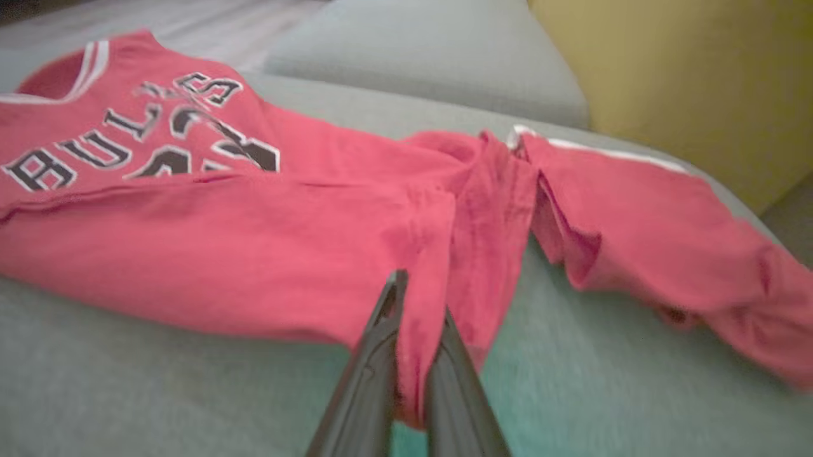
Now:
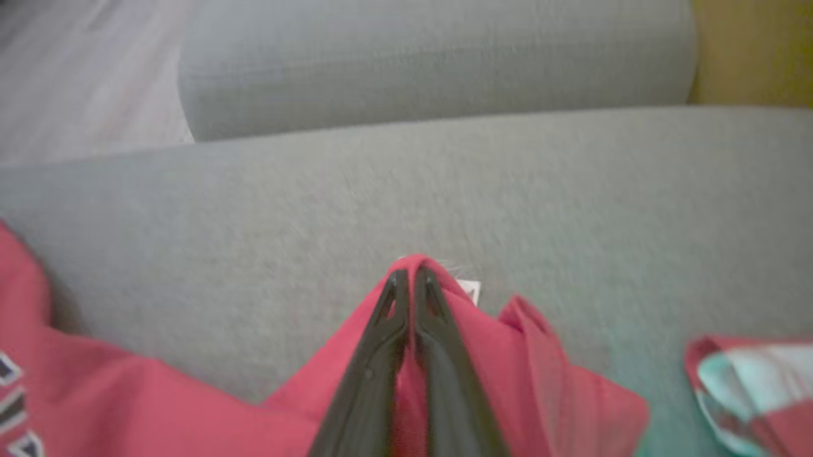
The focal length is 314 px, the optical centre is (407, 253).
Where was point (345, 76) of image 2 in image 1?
[375, 82]
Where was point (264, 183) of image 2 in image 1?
[330, 81]
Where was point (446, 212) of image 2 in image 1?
[418, 107]
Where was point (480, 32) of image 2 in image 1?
[458, 78]
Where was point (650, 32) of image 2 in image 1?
[553, 103]
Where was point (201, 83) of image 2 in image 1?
[283, 62]
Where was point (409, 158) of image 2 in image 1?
[406, 91]
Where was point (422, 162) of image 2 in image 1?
[411, 93]
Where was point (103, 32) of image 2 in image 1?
[176, 42]
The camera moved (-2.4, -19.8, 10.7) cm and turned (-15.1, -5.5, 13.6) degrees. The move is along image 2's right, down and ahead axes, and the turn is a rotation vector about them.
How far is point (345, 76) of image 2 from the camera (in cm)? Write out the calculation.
Same point in image 1: (375, 82)
Lens distortion: small
Without the rotation = (375, 82) rotated by (15.1, 5.5, -13.6) degrees = (344, -30)
Shift in y = -30 − 76 = -106 px
Pixels from centre = -30 − 253 = -283 px
Depth = (focal length × move down − pixels from centre × move ahead) / shift = (314 × (-19.8) − (-283) × 10.7) / (-106) = (-6217.2 − (-3028.1)) / (-106) = -3189.1 / (-106) = 30.1 cm
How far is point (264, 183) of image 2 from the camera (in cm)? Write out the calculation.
Same point in image 1: (330, 81)
Lens distortion: small
Without the rotation = (330, 81) rotated by (15.1, 5.5, -13.6) degrees = (294, -14)
Shift in y = -14 − 183 = -197 px
Pixels from centre = -14 − 253 = -267 px
Depth = (focal length × move down − pixels from centre × move ahead) / shift = (314 × (-19.8) − (-267) × 10.7) / (-197) = (-6217.2 − (-2856.9)) / (-197) = -3360.3 / (-197) = 17.1 cm
